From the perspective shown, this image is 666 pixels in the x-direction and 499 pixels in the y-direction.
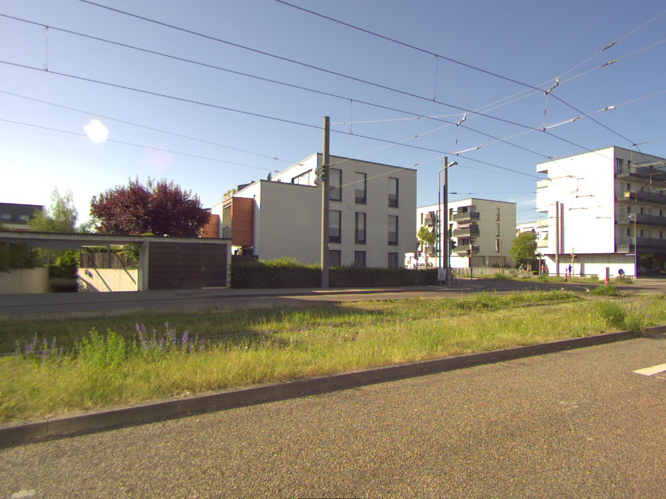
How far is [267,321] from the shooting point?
9756 millimetres

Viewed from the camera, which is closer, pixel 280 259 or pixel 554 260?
pixel 280 259

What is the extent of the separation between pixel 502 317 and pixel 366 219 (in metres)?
22.4

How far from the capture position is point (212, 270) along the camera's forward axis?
21.6 m

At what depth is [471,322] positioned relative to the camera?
8844 millimetres

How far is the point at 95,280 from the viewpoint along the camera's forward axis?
91.1 feet

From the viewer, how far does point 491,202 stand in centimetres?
7787

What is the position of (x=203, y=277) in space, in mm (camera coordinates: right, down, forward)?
(-6766, 1405, 21399)

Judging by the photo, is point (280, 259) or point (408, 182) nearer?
point (280, 259)

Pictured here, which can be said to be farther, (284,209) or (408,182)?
(408,182)

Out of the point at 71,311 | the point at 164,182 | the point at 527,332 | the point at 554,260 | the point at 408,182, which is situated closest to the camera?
the point at 527,332

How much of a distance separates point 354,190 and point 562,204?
136 feet

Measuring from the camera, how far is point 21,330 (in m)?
8.35

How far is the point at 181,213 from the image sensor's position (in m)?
27.0

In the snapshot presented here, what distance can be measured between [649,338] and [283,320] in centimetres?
734

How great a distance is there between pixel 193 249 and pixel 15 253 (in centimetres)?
1193

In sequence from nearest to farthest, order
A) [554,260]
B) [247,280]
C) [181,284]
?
1. [181,284]
2. [247,280]
3. [554,260]

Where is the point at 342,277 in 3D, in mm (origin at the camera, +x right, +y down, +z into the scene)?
(614, 1698, 25708)

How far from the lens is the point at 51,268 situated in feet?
118

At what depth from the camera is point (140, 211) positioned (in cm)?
2595

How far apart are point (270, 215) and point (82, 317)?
57.3 ft

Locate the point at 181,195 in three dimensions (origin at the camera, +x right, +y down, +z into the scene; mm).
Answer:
(-10674, -3682, 28875)

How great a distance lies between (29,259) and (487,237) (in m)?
70.2
